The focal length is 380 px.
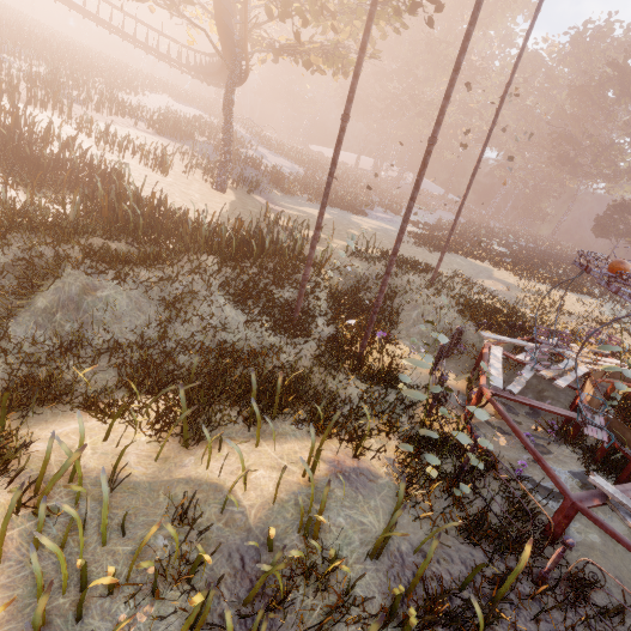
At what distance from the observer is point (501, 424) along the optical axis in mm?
9845

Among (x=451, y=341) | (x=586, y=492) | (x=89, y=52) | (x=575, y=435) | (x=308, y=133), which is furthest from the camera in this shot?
(x=308, y=133)

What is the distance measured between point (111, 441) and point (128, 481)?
35.1 inches

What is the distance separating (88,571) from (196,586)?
1.19 meters

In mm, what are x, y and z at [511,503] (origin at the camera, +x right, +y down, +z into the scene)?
(3643, 3481, 6929)

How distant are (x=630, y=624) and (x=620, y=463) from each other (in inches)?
170

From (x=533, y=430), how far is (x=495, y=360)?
6.50 feet

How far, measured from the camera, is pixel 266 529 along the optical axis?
535 centimetres

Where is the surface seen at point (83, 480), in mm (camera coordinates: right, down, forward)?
(-3128, 2235, 5262)

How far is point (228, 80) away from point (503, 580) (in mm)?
22686

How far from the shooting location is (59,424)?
6.34 meters

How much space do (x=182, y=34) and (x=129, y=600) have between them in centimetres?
9368

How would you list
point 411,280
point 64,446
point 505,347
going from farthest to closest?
point 411,280 → point 505,347 → point 64,446

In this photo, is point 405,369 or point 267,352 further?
point 405,369

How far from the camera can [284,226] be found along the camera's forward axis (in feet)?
66.4

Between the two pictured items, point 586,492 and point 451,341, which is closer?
point 586,492

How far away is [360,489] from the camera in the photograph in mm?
6308

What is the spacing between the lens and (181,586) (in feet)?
14.5

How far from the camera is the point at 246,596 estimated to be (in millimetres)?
4579

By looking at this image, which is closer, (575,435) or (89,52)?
(575,435)

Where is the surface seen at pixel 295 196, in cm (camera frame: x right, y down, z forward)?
(-154, -926, 3016)

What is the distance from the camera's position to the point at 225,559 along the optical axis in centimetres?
487

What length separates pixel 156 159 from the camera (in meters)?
19.1
